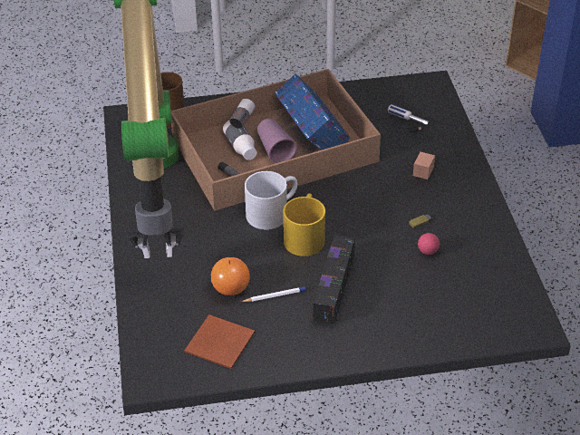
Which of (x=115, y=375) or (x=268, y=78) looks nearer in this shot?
(x=115, y=375)

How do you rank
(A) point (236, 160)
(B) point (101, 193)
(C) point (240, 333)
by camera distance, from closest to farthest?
(C) point (240, 333), (A) point (236, 160), (B) point (101, 193)

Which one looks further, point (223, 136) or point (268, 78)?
point (268, 78)

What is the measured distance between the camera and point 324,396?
2.810 m

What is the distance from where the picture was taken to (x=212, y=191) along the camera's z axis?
7.448ft

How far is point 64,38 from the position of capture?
156.67 inches

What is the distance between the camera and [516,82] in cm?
376.0

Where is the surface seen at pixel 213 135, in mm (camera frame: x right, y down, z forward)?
(-170, -182, 2478)

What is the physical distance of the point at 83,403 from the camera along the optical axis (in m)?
2.801

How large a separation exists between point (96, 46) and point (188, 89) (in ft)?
1.393

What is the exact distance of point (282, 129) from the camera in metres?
2.406

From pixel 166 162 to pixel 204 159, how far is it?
0.085 m

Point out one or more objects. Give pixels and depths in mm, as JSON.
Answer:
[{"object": "cup", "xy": [276, 141], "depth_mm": 2361}, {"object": "box", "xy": [333, 279], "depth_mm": 2092}]

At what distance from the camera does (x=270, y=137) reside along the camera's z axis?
2381mm

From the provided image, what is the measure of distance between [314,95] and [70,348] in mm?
1009

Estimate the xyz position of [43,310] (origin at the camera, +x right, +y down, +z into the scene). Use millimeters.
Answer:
(-670, 252, 3031)

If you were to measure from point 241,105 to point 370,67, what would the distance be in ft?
4.887

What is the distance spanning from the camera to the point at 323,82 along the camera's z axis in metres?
2.550
